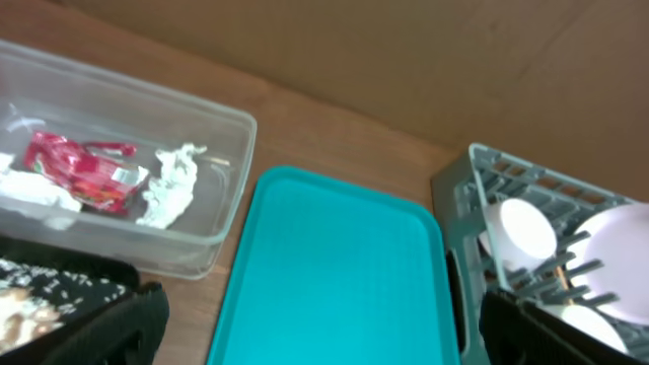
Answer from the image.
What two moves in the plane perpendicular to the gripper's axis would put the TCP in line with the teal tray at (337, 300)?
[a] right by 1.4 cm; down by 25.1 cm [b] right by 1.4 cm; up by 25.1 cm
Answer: [a] right by 1.4 cm; down by 25.1 cm
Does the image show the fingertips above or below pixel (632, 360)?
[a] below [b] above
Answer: [b] above
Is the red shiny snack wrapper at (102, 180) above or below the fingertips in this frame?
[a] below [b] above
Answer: [b] above
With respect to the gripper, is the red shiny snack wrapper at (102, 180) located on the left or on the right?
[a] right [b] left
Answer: [b] left
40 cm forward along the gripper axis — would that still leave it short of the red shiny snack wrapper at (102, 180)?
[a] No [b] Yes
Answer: [a] No
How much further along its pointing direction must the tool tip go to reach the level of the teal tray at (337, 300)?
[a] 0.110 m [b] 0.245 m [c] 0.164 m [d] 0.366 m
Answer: [b] 0.245 m
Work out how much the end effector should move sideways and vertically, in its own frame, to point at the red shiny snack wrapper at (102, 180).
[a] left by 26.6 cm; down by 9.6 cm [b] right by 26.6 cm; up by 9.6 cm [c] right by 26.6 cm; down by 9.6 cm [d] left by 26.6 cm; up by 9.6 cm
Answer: [a] left by 26.6 cm; down by 9.6 cm
